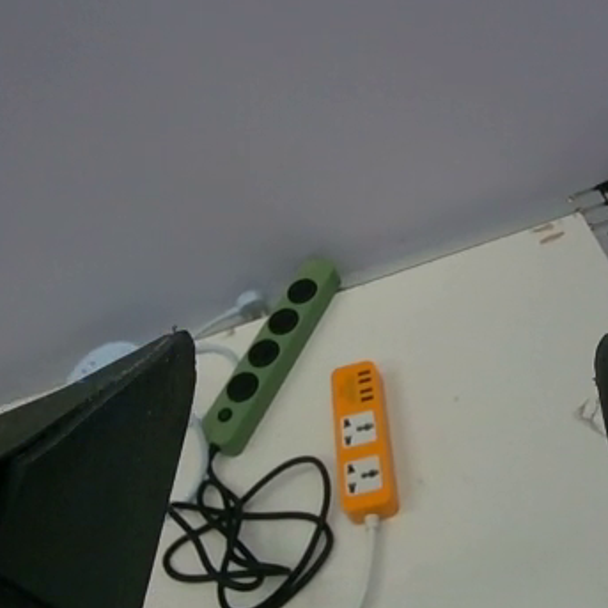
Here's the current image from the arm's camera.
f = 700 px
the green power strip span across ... 50 mm.
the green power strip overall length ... 243 mm.
